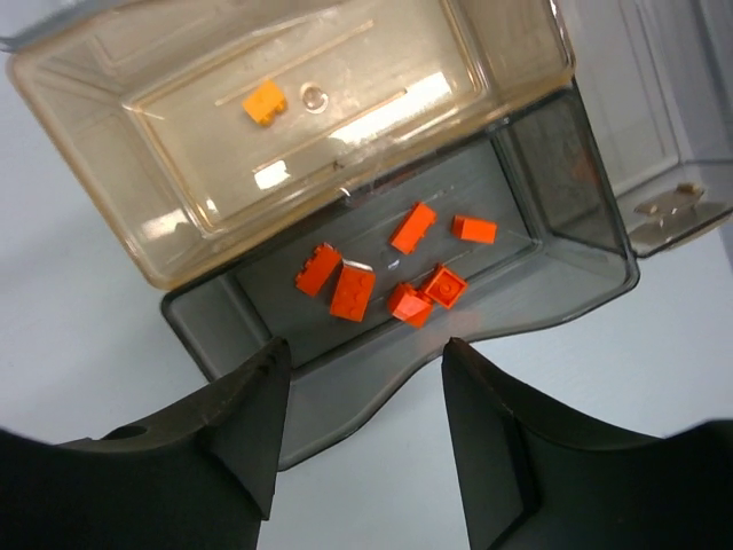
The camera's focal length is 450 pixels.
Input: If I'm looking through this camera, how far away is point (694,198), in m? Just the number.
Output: 0.188
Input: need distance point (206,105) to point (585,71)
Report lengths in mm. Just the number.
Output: 174
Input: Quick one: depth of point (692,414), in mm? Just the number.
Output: 266
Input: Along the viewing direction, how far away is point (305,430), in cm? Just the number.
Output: 18.1
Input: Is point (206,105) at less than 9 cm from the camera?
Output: no
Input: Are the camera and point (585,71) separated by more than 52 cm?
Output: no
